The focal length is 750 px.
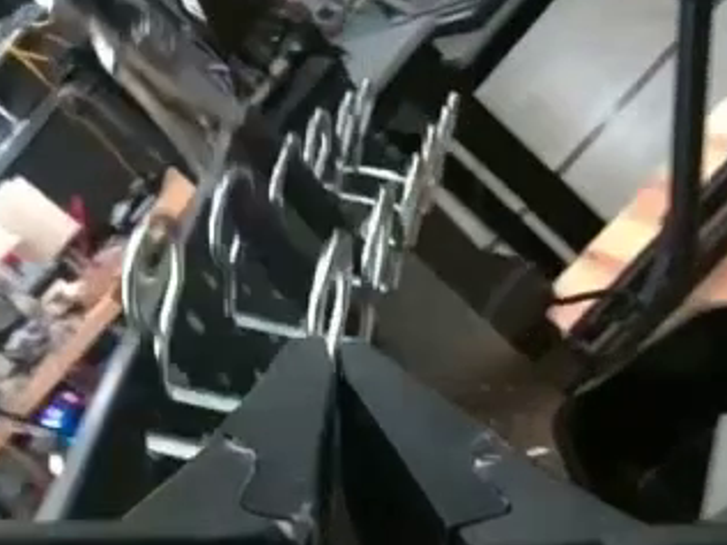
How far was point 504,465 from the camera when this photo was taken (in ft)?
0.227

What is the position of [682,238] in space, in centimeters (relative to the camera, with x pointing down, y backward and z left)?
(-3.3, -72.5, -29.1)

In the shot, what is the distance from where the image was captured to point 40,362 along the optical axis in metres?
2.196

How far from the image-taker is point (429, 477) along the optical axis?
71 millimetres

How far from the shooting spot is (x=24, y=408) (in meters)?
2.135

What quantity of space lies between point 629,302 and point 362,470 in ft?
2.352

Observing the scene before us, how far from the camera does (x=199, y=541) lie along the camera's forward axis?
0.034 m

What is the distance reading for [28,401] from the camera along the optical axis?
2136 millimetres

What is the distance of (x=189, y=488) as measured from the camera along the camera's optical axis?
62 mm

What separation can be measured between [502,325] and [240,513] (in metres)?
0.636

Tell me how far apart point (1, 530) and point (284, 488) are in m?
0.032

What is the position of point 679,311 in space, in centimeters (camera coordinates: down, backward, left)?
(3.5, -73.1, -29.0)

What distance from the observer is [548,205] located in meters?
1.352

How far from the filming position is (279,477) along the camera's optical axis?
0.064 meters

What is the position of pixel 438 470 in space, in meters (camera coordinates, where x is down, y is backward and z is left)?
(0.018, -0.070, -0.007)

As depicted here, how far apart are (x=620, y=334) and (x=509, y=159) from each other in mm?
633
